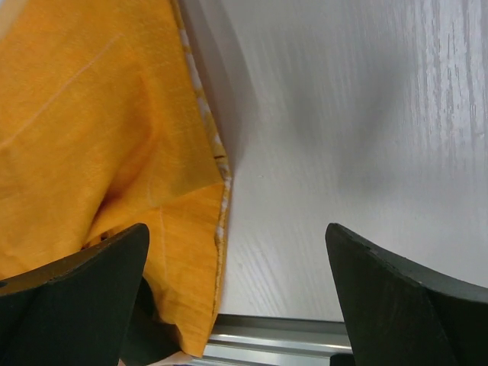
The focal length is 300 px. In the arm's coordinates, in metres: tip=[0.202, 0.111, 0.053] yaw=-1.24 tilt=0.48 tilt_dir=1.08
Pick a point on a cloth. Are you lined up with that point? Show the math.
Cloth: at (110, 146)
Going straight down, the gripper lands at: (259, 187)
Error right in the image ≈ -0.093 m
Error up in the image ≈ 0.019 m
Image right, in the arm's axes = (cos(yaw), sin(yaw)) = (cos(-1.24), sin(-1.24)) = (0.325, -0.946)
Image up, in the arm's axes = (-sin(yaw), cos(yaw)) = (0.946, 0.325)
Move = error right · image right + error up · image up = -0.093 · (0.325, -0.946) + 0.019 · (0.946, 0.325) = (-0.012, 0.094) m
Target = tip + move = (0.202, 0.111) + (-0.012, 0.094) = (0.190, 0.205) m
Distance to move = √((-0.012)² + 0.094²) = 0.095 m
Lined up (within 0.02 m)? 0.095 ≥ 0.02, so no
